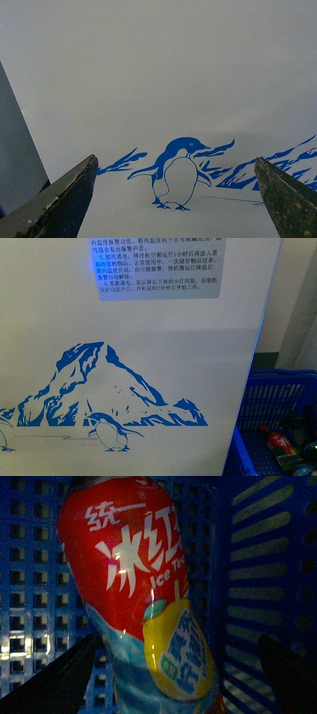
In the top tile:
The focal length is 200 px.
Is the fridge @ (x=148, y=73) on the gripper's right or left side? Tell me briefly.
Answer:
Left for the fridge @ (x=148, y=73).
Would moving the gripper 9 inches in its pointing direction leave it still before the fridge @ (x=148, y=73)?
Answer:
Nope
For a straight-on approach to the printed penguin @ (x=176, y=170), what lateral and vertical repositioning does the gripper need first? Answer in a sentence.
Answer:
It needs 0.5 inches right and 4.0 inches down.
